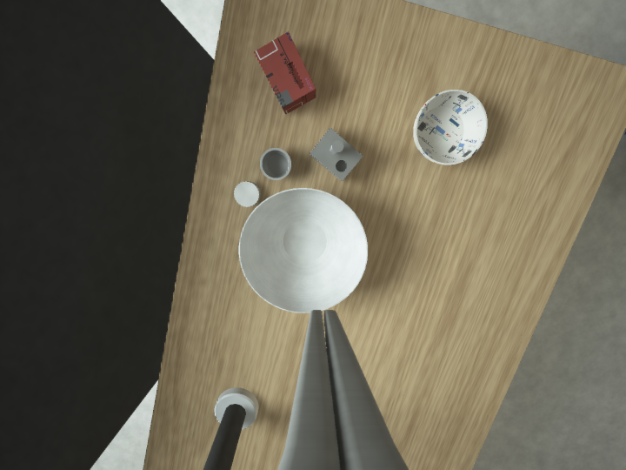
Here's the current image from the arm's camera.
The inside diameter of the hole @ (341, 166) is 0.8 inches.
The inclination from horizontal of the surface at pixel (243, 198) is 0°.
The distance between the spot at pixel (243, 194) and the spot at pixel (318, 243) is 6.4 inches.
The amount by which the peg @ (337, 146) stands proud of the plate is 2.5 inches.
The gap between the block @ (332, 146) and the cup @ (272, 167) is 1.3 inches.
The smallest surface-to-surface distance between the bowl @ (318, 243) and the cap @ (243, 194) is 1.4 inches.
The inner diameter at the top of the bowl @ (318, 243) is 8.1 inches.
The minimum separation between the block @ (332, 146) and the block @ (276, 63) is 2.4 inches.
